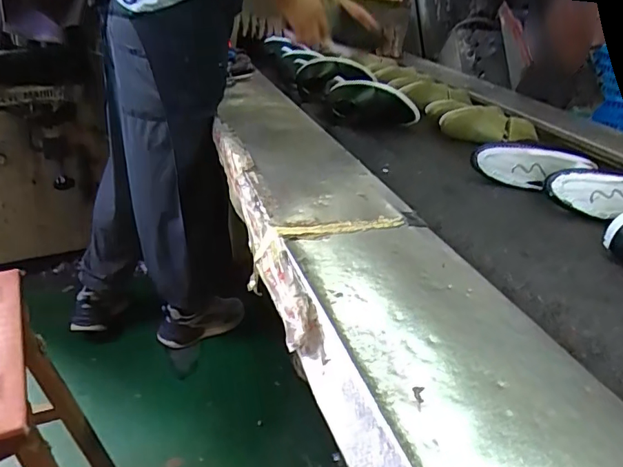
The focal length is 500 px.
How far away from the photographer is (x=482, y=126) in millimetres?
1360

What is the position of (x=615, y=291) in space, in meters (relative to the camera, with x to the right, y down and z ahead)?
(0.429, 0.082, 0.709)

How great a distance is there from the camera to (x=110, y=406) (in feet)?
4.085

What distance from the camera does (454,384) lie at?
0.446 m

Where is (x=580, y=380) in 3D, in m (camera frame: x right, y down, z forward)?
(0.250, 0.137, 0.468)

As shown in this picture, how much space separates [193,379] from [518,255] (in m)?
0.996

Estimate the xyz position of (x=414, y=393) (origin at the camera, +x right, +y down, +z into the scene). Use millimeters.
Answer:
(90, 139, 438)

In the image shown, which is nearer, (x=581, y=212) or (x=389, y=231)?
(x=389, y=231)

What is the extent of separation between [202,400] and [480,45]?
7.012ft

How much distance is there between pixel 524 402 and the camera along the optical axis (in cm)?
43.5

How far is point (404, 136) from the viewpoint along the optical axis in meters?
1.375

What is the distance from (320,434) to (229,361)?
1.240 ft

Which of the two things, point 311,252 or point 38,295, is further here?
point 38,295

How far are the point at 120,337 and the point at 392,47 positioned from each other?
185.4 cm

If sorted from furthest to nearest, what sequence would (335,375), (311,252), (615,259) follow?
(615,259) > (311,252) > (335,375)

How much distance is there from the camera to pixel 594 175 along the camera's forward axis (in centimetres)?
97.0

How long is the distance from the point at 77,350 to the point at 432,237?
3.720 ft

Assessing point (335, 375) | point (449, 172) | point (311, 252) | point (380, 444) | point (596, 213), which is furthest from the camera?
point (449, 172)

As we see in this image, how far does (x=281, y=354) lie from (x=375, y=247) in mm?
891

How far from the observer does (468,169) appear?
1.096 meters

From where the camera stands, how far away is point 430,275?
2.019 ft

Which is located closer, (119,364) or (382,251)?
(382,251)

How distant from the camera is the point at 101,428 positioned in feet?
3.857
